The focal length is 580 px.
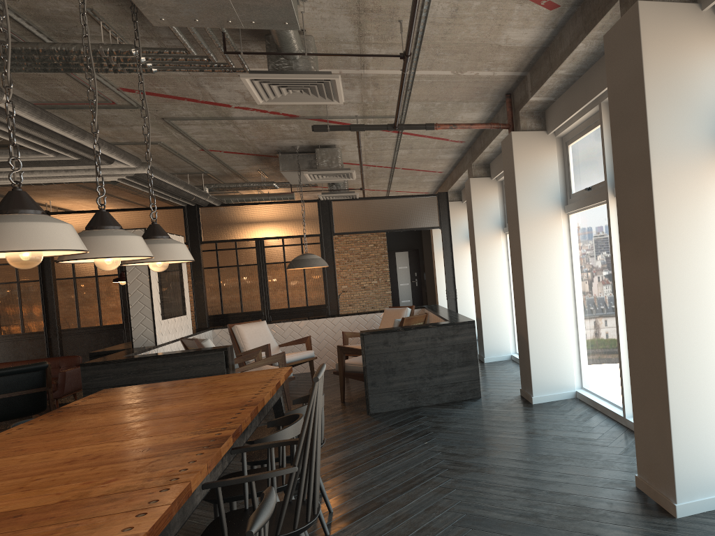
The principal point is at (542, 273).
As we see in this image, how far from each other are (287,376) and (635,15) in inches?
122

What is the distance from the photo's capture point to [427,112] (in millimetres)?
6297

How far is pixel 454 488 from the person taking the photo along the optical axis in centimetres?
367

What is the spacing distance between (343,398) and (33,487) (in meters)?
4.74

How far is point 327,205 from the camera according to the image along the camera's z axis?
31.8 ft

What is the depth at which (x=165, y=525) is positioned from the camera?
1.58 meters

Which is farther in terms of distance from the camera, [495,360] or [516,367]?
[495,360]

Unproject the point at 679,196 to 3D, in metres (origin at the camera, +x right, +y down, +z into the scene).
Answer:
(0.72, -0.40, 3.03)

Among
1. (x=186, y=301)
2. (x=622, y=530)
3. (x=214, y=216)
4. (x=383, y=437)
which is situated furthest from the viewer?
(x=214, y=216)

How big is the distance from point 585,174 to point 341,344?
544 cm

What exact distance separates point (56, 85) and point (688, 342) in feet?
17.1

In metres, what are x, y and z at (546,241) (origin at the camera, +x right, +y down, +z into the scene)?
(0.04, -0.32, 5.74)

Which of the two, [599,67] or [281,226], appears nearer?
[599,67]

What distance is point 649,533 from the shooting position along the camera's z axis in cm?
286

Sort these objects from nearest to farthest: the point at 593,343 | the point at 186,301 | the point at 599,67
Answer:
the point at 599,67
the point at 593,343
the point at 186,301

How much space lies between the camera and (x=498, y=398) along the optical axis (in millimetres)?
6070

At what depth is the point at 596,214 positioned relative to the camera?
5165 mm

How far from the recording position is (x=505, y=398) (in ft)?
19.8

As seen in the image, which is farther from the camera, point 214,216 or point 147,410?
point 214,216

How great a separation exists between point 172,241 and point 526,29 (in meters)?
2.74

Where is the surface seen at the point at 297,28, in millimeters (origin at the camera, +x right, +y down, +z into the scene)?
(-1437, -1435, 3401)

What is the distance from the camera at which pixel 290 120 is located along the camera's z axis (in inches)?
242

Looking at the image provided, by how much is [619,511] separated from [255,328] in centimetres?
648
